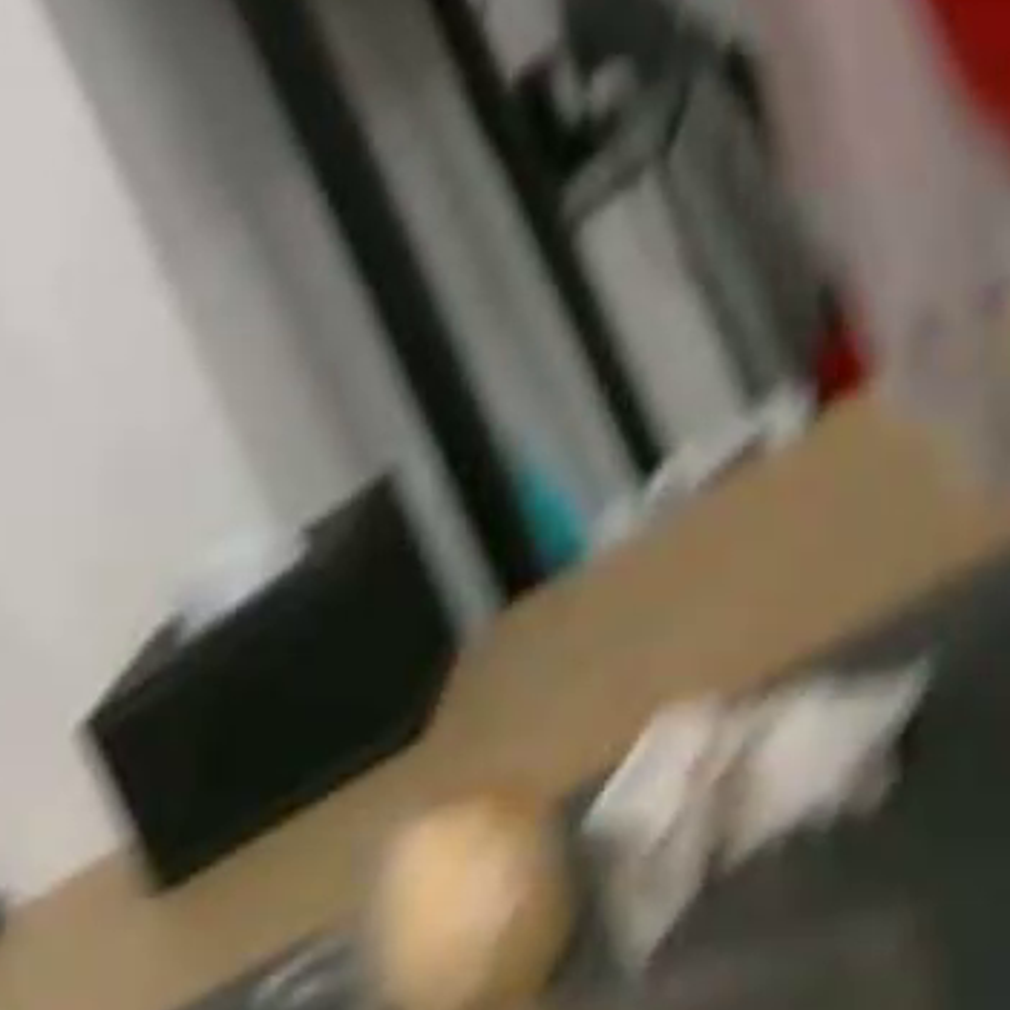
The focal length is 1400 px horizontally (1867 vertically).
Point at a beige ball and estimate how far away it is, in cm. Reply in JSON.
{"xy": [467, 913], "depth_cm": 50.1}
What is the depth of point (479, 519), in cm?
104.0
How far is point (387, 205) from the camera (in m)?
1.012
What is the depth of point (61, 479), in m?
0.976
